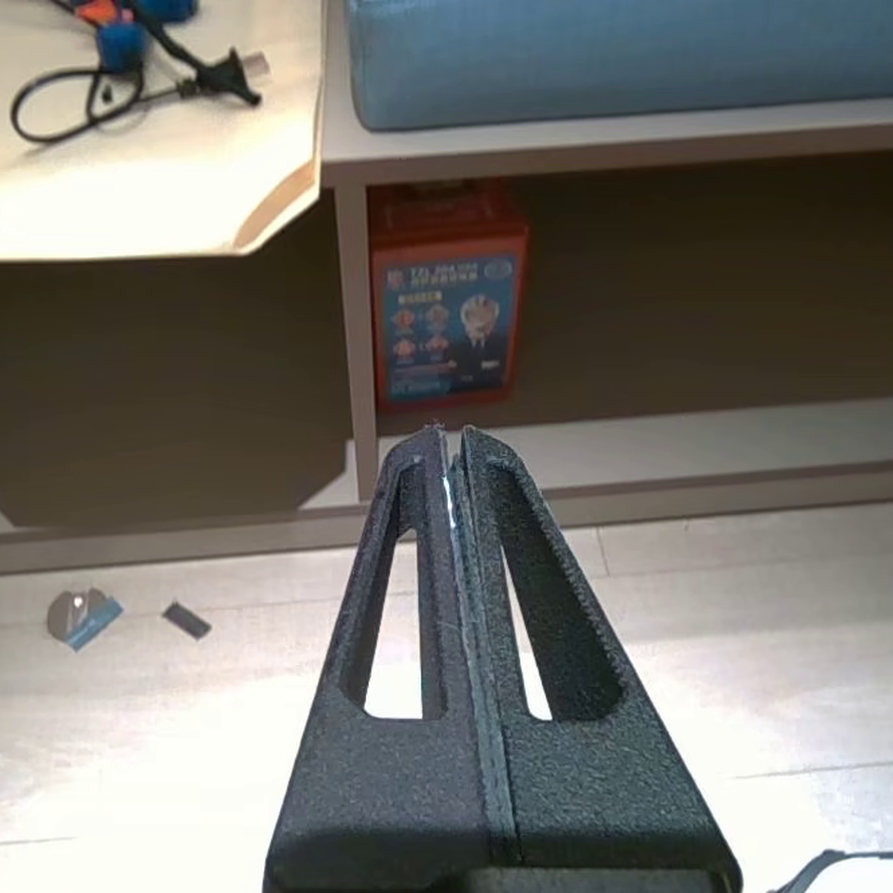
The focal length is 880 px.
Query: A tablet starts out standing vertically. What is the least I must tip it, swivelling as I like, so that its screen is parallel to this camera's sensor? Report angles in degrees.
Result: 53°
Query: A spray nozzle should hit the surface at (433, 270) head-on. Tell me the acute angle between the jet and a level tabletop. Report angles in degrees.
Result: 7°
